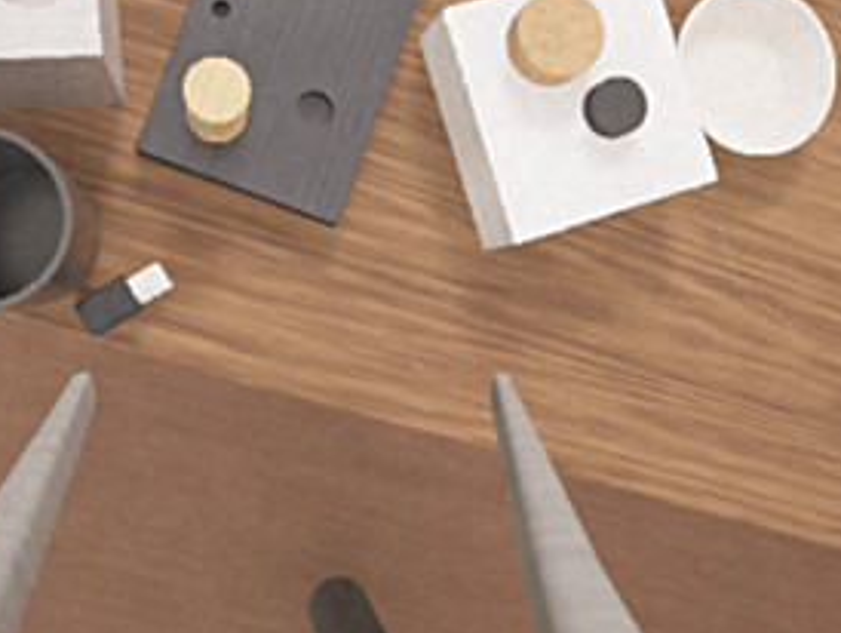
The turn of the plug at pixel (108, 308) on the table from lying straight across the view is 31°.
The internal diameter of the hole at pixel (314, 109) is 17 mm.
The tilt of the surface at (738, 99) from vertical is 90°.
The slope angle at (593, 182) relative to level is 0°.
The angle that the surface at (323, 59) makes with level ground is 0°.
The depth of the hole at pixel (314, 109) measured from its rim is 9 mm.
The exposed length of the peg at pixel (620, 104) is 10 mm.
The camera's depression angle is 76°.
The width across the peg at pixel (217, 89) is 25 mm.
